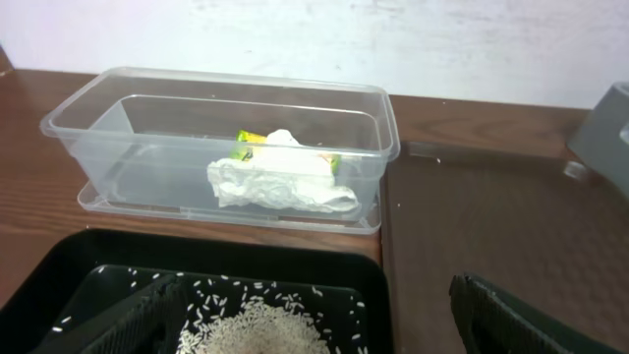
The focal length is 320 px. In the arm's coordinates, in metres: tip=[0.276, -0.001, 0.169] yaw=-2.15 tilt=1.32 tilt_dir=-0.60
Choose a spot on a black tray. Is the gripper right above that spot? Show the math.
Black tray: pixel (66, 289)
Spot straight below the gripper: below the image
Offset right in the image ≈ -0.193 m
Offset up in the image ≈ 0.087 m
Image right, in the arm's axes = (cos(yaw), sin(yaw)) = (cos(-2.15), sin(-2.15)) = (-0.547, -0.837)
Image up, in the arm's axes = (-sin(yaw), cos(yaw)) = (0.837, -0.547)
Move = offset right × image right + offset up × image up = -0.193 × (-0.547, -0.837) + 0.087 × (0.837, -0.547) = (0.178, 0.114) m
Target = tip + move = (0.276, -0.001) + (0.178, 0.114) = (0.454, 0.113) m
Distance to move = √(0.178² + 0.114²) = 0.211 m
Lined up (within 0.02 m)? 0.211 ≥ 0.02, so no
